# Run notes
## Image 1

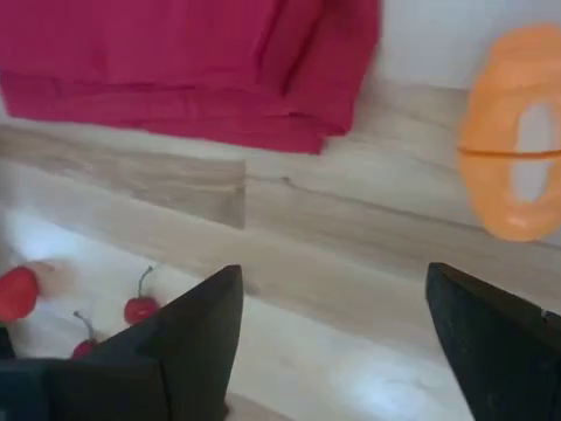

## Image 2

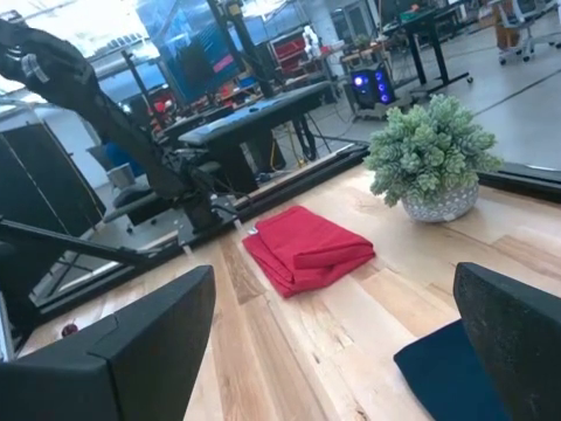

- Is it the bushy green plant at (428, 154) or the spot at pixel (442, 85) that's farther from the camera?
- The spot at pixel (442, 85)
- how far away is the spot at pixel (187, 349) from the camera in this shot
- 8.7 cm
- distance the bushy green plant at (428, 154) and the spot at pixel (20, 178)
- 439.5 cm
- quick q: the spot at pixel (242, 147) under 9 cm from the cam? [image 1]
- No
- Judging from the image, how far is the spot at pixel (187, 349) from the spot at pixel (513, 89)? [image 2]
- 427.3 cm
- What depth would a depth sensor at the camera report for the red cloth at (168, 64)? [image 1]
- 18.9 cm
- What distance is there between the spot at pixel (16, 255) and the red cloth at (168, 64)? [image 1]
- 27.7 cm
